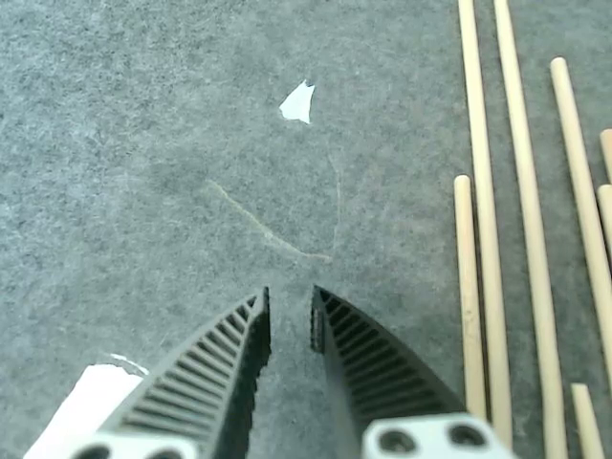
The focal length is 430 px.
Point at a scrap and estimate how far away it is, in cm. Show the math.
Location: (299, 101)
Edge pixels: (285, 98), (311, 102)
Apparent size = √((311 − 285)² + (102 − 98)²) = 26 px
True size ≈ 1.1 cm
Depth = focal length × true size ÷ apparent size = 430 × 1.1 ÷ 26 = 18.2 cm
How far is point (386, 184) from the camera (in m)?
0.17
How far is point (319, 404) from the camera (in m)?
0.15
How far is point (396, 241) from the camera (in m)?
0.16
